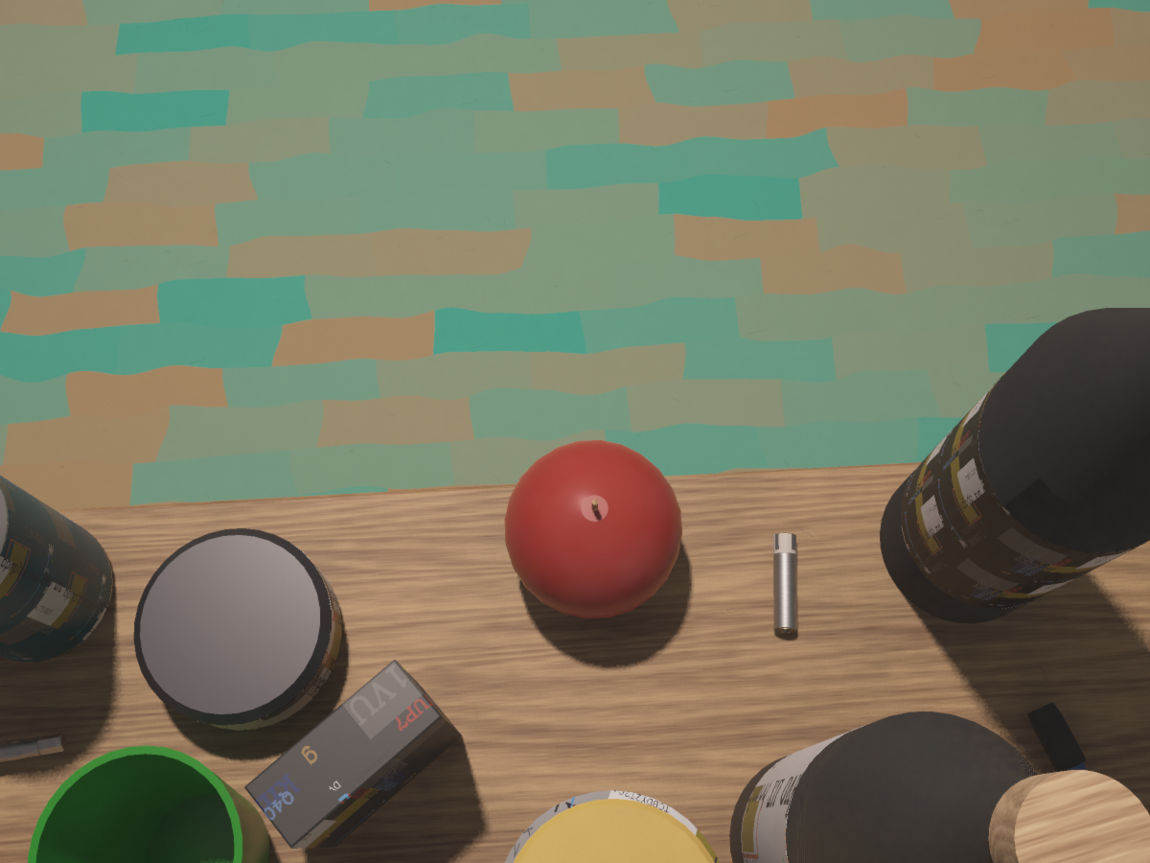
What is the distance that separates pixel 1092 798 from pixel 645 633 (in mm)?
321

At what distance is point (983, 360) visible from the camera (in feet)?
4.507

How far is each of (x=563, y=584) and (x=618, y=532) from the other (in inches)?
1.27

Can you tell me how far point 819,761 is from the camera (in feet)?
1.294

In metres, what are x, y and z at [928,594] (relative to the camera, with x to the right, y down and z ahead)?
(0.156, 0.072, 0.557)

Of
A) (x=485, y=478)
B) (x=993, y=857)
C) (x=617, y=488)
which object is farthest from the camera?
(x=485, y=478)

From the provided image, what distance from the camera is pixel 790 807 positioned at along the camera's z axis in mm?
407

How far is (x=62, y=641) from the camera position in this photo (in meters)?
0.553

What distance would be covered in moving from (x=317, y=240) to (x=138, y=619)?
0.925m

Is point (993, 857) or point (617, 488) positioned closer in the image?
point (993, 857)

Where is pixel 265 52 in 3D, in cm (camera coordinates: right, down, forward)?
(-36.4, -44.7, 149.0)

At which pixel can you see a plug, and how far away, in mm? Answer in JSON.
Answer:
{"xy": [1057, 738], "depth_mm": 553}

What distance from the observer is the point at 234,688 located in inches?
20.99

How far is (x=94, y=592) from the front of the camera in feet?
1.826

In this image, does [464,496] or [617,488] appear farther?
[464,496]

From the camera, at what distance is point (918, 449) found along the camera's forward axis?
1.342 metres

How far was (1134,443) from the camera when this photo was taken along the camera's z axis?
0.376m

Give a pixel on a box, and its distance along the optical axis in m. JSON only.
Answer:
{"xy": [353, 760], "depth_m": 0.469}

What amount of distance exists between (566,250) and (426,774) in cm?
92.7
